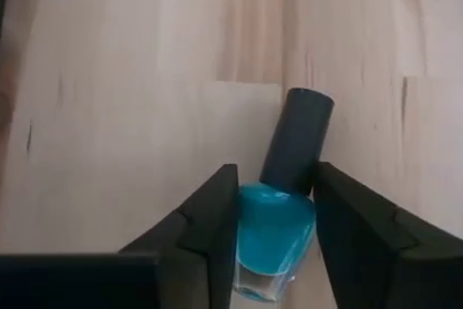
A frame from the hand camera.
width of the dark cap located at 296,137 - 14 mm
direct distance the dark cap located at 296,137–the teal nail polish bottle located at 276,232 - 25 mm
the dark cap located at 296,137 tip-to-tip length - 28 mm
